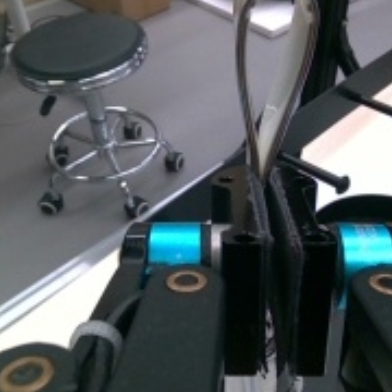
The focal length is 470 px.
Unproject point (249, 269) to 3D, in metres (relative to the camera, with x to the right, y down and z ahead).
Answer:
(0.009, 0.013, 0.082)

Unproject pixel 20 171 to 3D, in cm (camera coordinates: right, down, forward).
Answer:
(-52.4, -7.6, 143.0)

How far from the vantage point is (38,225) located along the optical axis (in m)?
1.27

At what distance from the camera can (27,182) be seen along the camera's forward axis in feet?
4.59

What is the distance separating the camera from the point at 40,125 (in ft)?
5.22

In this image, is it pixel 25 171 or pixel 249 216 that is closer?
pixel 249 216

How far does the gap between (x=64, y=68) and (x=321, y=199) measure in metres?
0.72

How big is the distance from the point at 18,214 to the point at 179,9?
4.351ft

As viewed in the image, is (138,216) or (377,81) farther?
(138,216)

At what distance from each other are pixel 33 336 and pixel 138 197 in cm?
90.1

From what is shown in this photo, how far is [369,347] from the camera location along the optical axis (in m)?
0.07

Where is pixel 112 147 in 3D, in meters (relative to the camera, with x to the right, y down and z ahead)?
(-0.226, -0.134, 1.286)

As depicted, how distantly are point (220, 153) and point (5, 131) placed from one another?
72.5 cm

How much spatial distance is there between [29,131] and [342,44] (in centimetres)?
102.2

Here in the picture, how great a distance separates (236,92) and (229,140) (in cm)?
27.6

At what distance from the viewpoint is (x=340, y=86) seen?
0.25 m

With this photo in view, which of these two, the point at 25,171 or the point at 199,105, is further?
the point at 199,105

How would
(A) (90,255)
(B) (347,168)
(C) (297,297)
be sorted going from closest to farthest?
(C) (297,297)
(B) (347,168)
(A) (90,255)

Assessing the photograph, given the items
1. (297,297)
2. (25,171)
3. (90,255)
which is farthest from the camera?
(25,171)

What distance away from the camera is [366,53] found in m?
1.81

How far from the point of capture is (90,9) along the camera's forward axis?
2.23m

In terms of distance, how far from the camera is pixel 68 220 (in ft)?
4.21

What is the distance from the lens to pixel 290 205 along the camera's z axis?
0.306 ft
